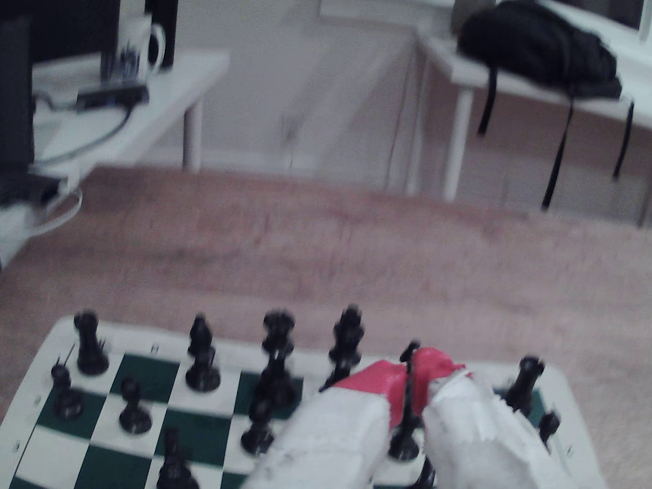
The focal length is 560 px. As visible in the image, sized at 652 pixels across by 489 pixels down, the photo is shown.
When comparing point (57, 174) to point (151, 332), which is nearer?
point (151, 332)

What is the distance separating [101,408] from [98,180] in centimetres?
32.3

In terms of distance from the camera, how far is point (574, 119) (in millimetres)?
1854

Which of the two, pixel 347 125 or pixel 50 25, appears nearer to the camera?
pixel 50 25

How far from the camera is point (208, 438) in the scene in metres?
0.271

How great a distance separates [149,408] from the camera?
282 millimetres

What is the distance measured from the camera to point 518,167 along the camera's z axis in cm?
197.0

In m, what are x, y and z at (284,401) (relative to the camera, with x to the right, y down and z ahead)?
(-0.024, 0.086, 0.297)

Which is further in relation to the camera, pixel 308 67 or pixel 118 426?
pixel 308 67

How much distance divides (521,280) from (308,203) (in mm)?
211

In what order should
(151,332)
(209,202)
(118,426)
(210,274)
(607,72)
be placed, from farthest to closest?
1. (607,72)
2. (209,202)
3. (210,274)
4. (151,332)
5. (118,426)

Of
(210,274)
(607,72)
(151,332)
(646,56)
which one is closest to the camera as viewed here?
(151,332)

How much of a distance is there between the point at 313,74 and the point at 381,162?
0.416m

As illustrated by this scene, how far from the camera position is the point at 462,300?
410 millimetres

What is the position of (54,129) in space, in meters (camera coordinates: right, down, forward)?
(-0.381, -0.160, 0.668)

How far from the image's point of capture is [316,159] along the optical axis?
206.7cm

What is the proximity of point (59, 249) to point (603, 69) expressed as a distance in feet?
4.464

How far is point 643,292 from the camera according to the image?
17.78 inches

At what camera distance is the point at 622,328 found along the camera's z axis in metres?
0.395

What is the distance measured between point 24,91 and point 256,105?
1542 mm

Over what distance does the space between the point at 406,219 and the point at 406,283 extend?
4.54 inches

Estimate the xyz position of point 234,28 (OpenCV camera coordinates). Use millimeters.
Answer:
(-343, -786, 1863)

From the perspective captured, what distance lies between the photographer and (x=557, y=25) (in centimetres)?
123.7
